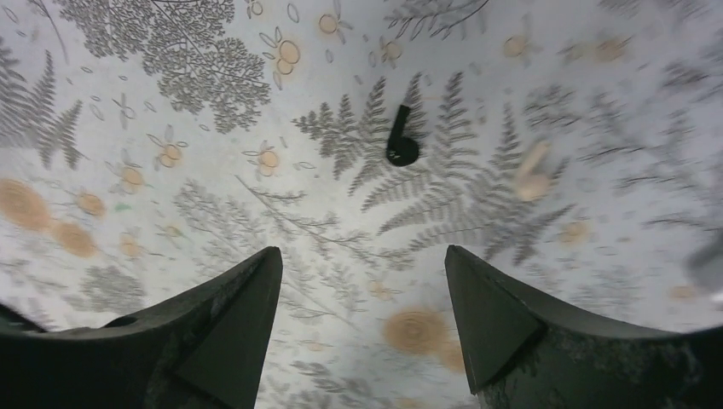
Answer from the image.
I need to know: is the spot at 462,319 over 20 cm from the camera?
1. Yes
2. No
2
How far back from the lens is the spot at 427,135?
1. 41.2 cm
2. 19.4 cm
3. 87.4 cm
2
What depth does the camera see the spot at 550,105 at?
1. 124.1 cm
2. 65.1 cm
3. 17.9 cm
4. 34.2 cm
3
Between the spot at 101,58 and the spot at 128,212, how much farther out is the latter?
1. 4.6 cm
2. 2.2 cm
1
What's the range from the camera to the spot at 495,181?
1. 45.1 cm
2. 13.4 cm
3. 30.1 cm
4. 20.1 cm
4
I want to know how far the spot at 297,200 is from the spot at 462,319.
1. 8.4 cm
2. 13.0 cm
2
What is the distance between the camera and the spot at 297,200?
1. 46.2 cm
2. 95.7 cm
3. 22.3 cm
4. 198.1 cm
3
